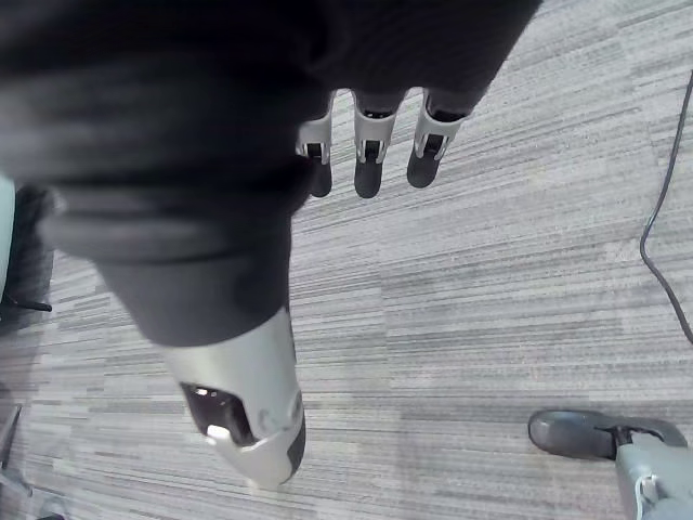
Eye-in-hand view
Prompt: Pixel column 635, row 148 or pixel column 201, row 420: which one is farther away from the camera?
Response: pixel column 635, row 148

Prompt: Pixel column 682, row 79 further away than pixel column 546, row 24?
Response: nope

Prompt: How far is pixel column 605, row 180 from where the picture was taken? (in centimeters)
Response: approximately 51.0 centimetres

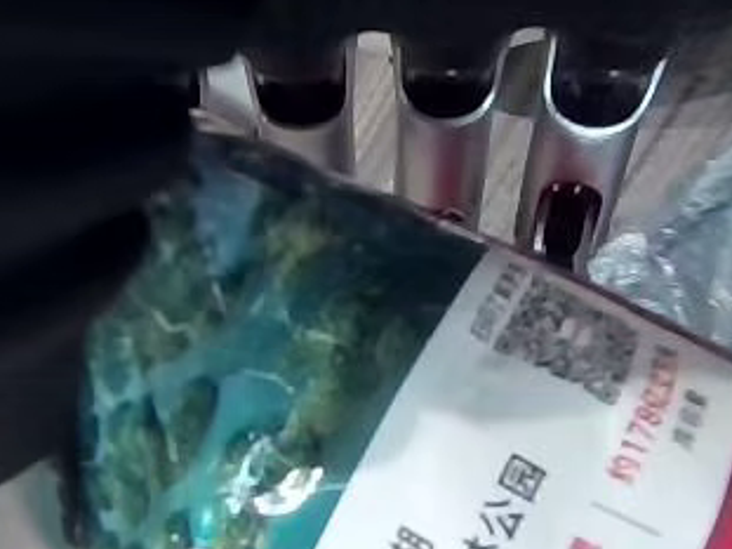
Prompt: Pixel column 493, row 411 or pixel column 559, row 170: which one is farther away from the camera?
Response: pixel column 559, row 170

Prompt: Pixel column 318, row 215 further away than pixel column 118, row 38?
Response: yep

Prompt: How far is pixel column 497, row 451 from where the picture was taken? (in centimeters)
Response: approximately 6.6 centimetres

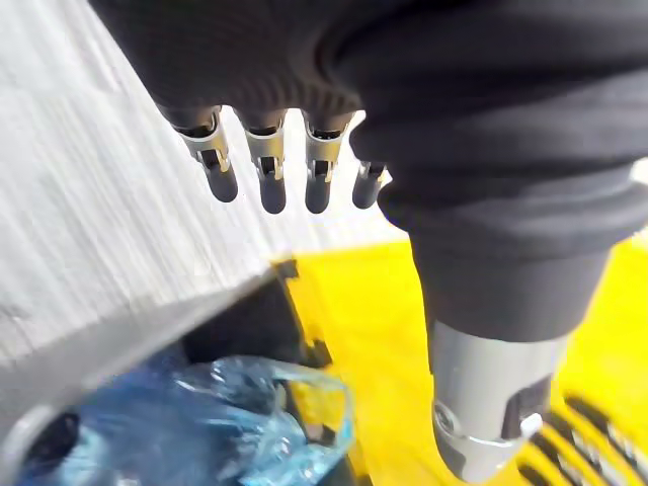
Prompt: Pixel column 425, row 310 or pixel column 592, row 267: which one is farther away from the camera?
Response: pixel column 425, row 310

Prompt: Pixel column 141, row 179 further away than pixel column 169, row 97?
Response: yep

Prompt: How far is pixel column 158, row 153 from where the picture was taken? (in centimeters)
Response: approximately 63.9 centimetres

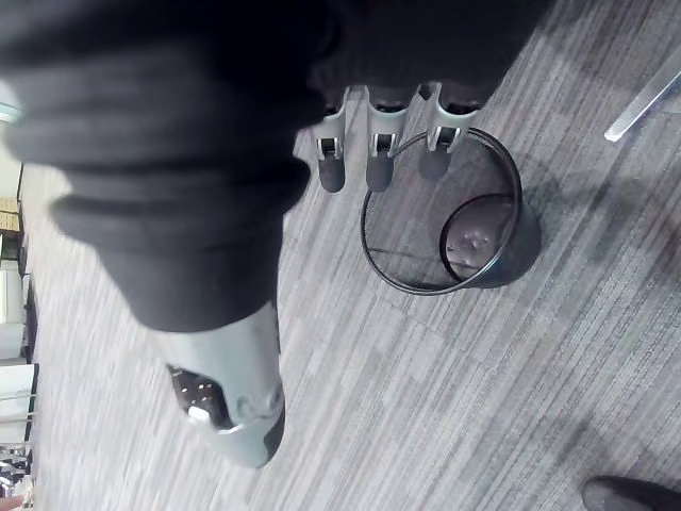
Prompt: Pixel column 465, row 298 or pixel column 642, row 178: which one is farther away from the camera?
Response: pixel column 465, row 298

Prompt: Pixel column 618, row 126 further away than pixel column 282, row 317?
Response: nope

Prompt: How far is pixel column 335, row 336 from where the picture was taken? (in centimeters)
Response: approximately 82.4 centimetres

